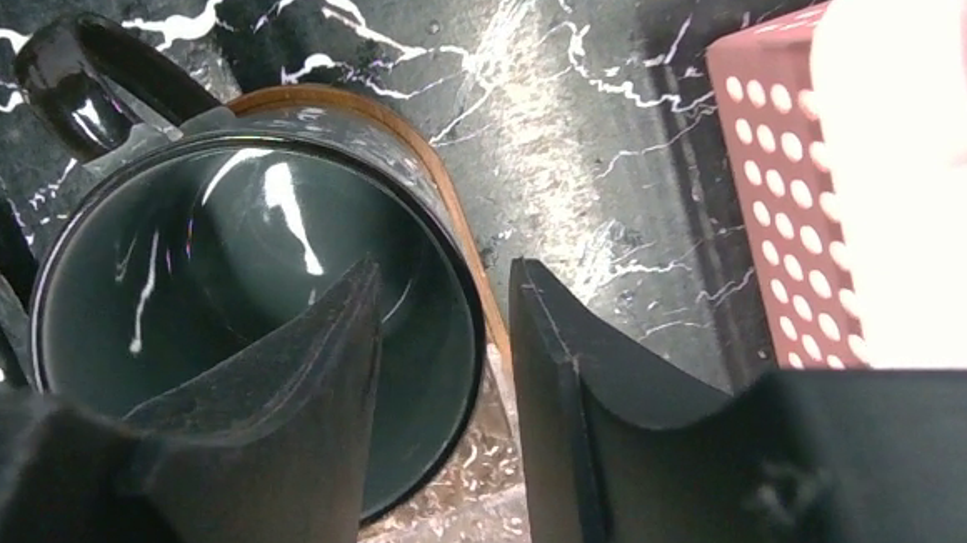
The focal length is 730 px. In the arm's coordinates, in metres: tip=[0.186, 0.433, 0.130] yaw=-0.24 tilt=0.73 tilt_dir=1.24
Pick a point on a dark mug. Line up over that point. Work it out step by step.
Dark mug: pixel (230, 217)
Where the gripper would land: (402, 183)
Error right in the image ≈ -0.047 m
Error up in the image ≈ 0.002 m
Image right, in the arm's axes = (cos(yaw), sin(yaw)) = (cos(-0.24), sin(-0.24)) = (0.971, -0.238)
Image up, in the arm's axes = (-sin(yaw), cos(yaw)) = (0.238, 0.971)
Move = error right * image right + error up * image up = -0.047 * (0.971, -0.238) + 0.002 * (0.238, 0.971) = (-0.045, 0.013) m
Target = tip + move = (0.186, 0.433) + (-0.045, 0.013) = (0.141, 0.446) m
Length of the move = sqrt((-0.045)^2 + 0.013^2) = 0.047 m
Lined up to begin with (within 0.02 m)? 0.047 >= 0.02, so no
